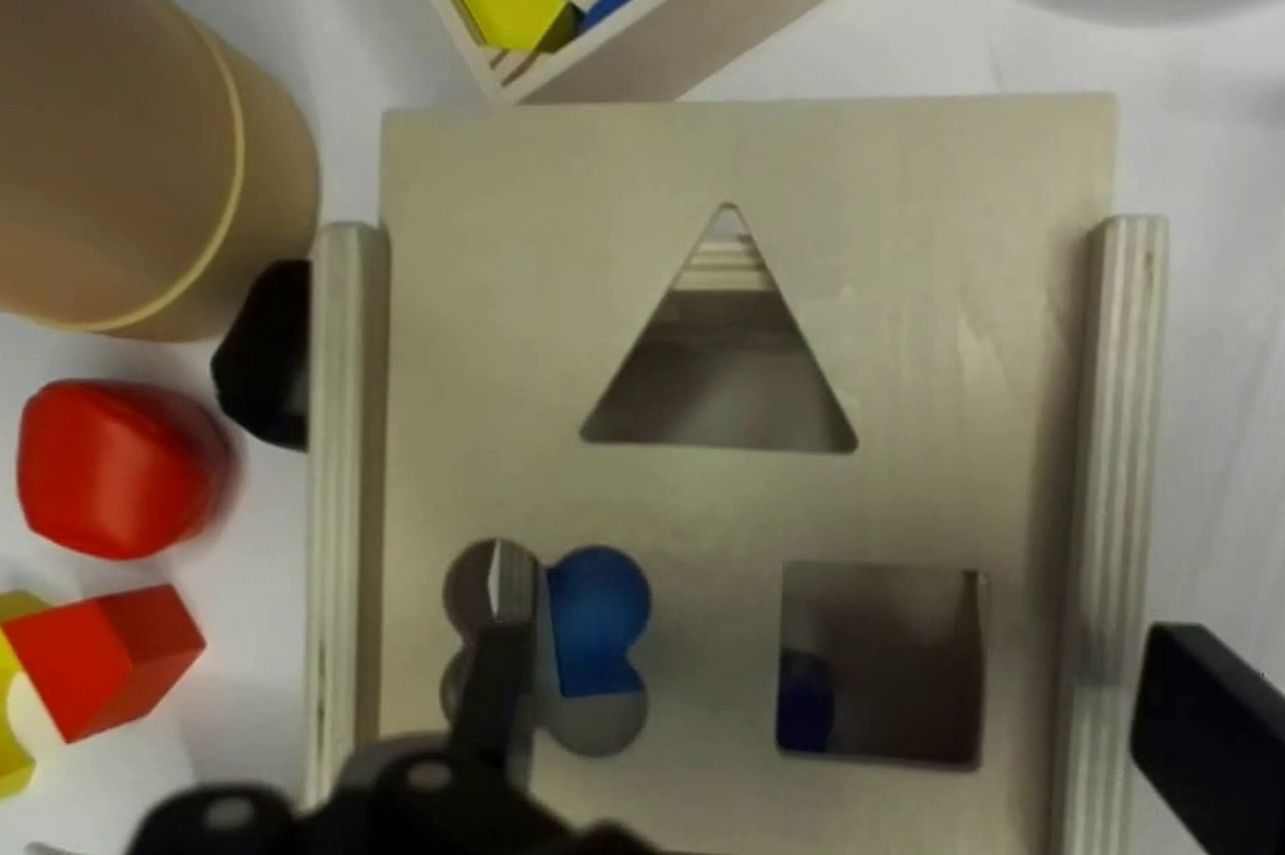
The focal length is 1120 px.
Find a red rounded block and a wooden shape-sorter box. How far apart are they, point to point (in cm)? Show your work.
Red rounded block: at (123, 448), depth: about 31.0 cm
Wooden shape-sorter box: at (968, 287), depth: about 17.1 cm
Gap across the image: about 19.0 cm
Depth gap = 31.0 - 17.1 = 13.9 cm
Straight-line distance = sqrt(gap across the image^2 + depth gap^2) = sqrt(19.0^2 + 13.9^2) = 23.5 cm
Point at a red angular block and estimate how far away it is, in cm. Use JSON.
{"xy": [109, 647], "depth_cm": 31.6}
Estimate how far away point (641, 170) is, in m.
0.177
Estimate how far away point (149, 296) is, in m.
0.293
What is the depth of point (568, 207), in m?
0.179
